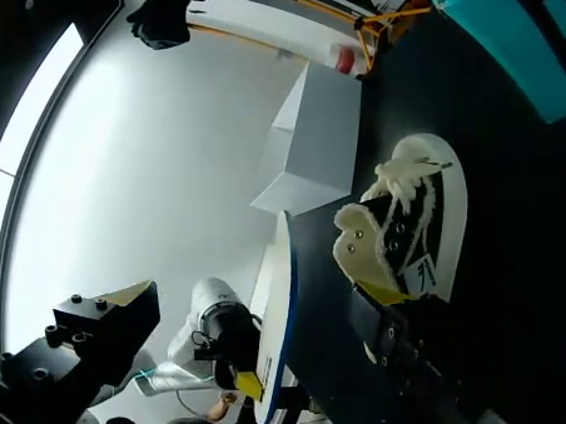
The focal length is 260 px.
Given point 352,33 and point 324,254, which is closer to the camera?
point 324,254

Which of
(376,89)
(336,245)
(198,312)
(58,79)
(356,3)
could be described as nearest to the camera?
(336,245)

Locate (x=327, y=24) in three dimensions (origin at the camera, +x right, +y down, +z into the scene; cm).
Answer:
(41.5, -155.5, 178.0)

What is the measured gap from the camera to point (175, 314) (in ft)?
5.01

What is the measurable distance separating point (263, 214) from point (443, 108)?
4.962 ft

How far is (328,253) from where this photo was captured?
1.723ft

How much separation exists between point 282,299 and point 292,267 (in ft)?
0.12

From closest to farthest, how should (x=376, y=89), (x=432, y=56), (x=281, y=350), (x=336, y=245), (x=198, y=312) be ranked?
(x=281, y=350), (x=336, y=245), (x=432, y=56), (x=198, y=312), (x=376, y=89)

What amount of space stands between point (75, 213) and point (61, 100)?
970 mm

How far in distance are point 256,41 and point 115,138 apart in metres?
1.16

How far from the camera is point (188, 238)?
160.1 cm

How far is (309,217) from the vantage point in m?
0.69

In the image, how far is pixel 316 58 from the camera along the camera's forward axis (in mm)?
2188

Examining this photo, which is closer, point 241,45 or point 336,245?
point 336,245

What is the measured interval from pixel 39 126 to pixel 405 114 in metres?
2.23

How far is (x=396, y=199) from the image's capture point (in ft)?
0.75

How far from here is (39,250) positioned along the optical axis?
1274 mm

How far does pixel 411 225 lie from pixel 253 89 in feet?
6.13

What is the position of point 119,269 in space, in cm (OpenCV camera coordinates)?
(-105.0, 39.6, 145.2)

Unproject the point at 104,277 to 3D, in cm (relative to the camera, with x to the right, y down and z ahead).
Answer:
(-116.1, 45.6, 141.5)

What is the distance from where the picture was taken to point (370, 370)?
11.20 inches

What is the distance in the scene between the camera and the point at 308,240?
656 millimetres

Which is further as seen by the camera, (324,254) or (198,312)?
(324,254)
